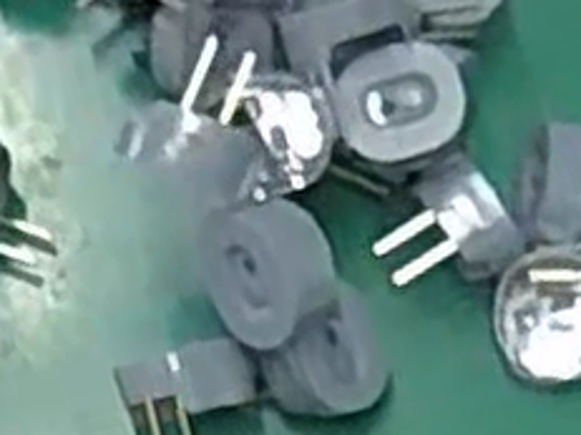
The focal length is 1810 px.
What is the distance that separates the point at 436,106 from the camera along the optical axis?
0.387 m

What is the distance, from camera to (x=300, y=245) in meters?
0.369

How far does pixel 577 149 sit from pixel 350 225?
5.3cm

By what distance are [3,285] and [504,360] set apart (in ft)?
0.377

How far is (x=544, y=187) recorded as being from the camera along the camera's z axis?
39.9 cm

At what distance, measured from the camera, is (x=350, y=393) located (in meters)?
0.387

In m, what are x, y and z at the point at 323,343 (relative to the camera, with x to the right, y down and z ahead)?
(0.007, 0.027, 0.386)

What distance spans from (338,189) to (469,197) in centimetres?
2.9

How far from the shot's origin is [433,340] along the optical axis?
0.400 meters

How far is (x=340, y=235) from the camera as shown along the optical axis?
1.307 ft

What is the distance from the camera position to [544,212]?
1.302 ft

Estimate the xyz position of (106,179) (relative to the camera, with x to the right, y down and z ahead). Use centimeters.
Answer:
(-4.3, -0.9, 42.1)

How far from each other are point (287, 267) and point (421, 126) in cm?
4.5

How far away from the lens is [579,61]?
17.25 inches

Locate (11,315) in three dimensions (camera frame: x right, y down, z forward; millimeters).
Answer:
(-64, 22, 411)

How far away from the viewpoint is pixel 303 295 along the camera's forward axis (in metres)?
0.369
